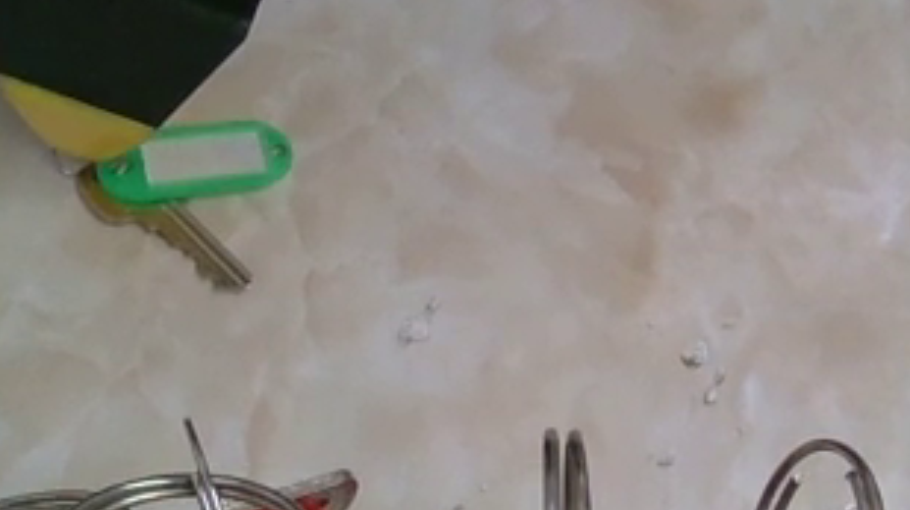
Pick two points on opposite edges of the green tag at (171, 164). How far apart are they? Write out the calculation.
True span ≈ 4.7 cm
Edges: (97, 174), (290, 149)
Span in the image = √((290 − 97)² + (174 − 149)²) = 195 px
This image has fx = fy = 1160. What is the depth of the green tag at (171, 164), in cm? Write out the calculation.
Depth = focal length × true span ÷ span in the image = 1160 × 4.7 ÷ 195 = 28.0 cm
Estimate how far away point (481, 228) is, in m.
0.31
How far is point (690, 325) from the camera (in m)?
0.31
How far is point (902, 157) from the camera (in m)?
0.35
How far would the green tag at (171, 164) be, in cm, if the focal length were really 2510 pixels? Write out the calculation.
Depth = focal length × true span ÷ span in the image = 2510 × 4.7 ÷ 195 = 60.5 cm
